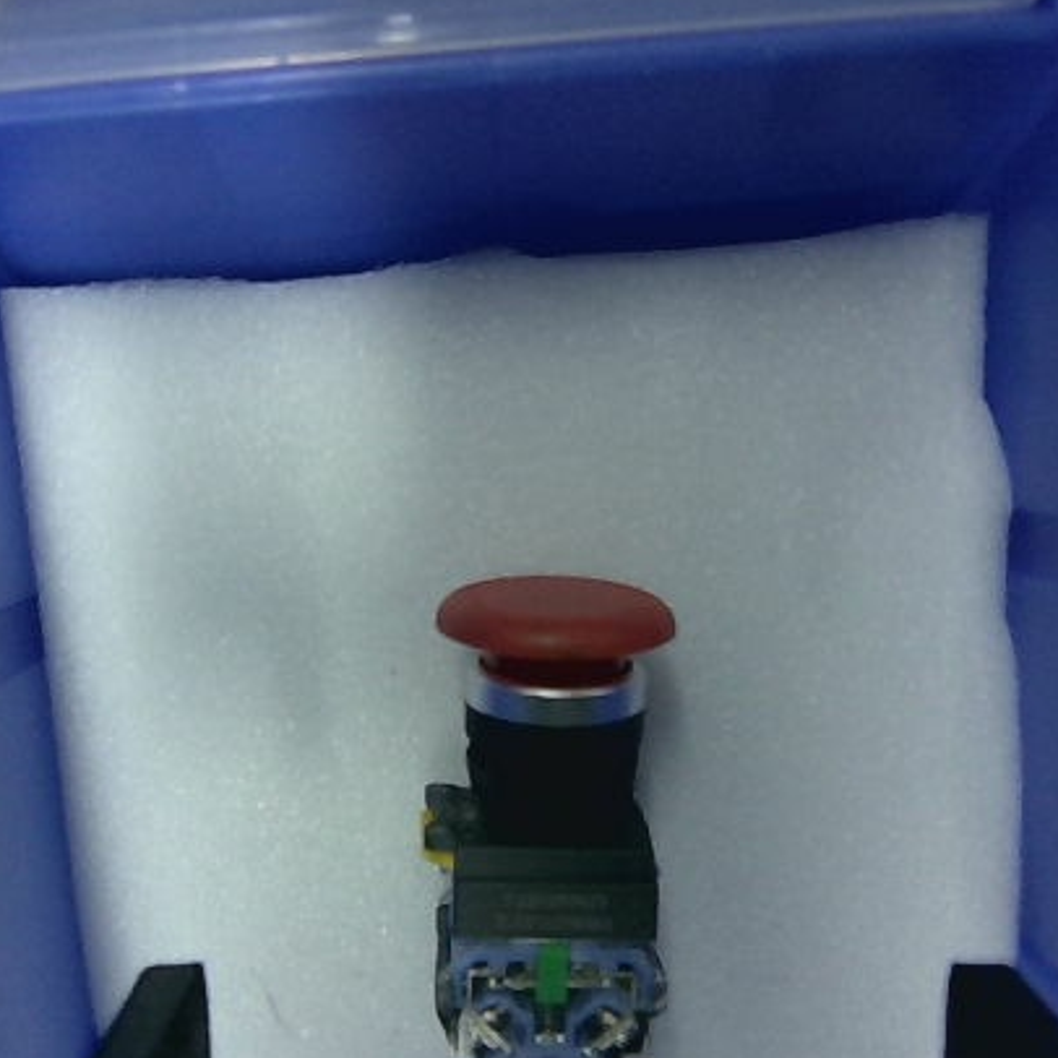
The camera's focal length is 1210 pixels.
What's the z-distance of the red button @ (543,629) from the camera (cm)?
18.3 cm
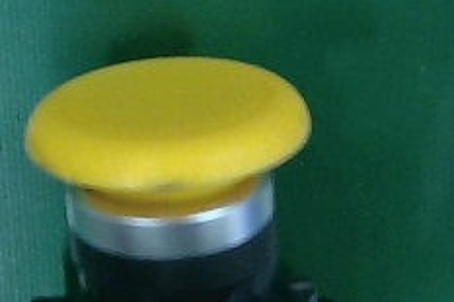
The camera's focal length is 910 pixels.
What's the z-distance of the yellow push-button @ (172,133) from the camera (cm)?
12.5 cm
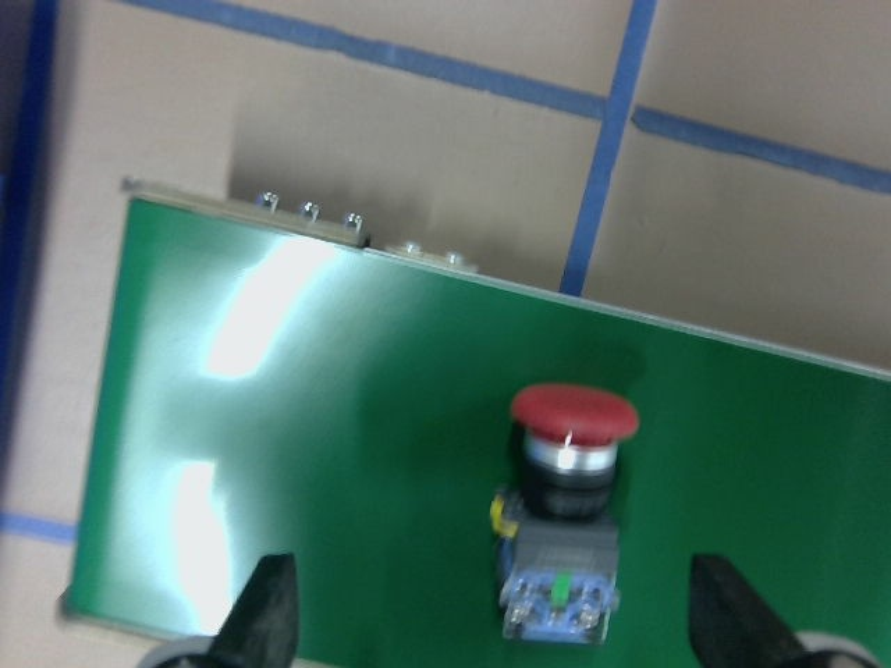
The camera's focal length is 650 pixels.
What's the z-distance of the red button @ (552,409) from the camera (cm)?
21.4 cm
